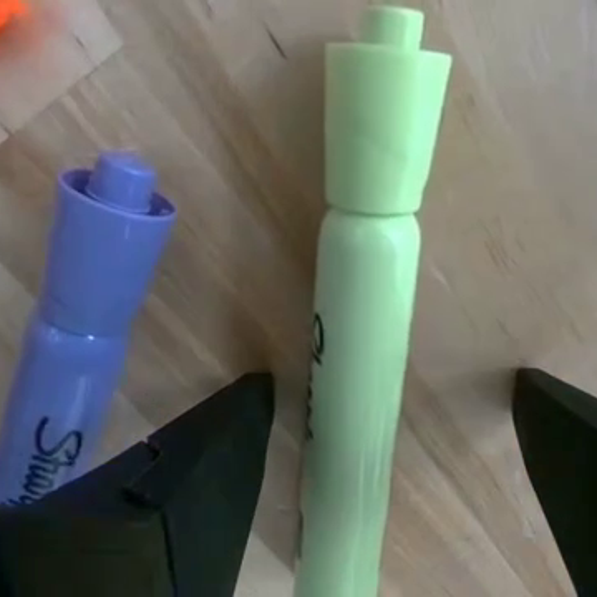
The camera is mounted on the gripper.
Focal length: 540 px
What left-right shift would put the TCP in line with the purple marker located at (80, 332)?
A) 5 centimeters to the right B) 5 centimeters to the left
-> B
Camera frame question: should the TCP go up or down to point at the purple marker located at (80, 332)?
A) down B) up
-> B
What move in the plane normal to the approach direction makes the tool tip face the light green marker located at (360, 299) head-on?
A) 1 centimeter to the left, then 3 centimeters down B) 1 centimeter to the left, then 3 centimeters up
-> B
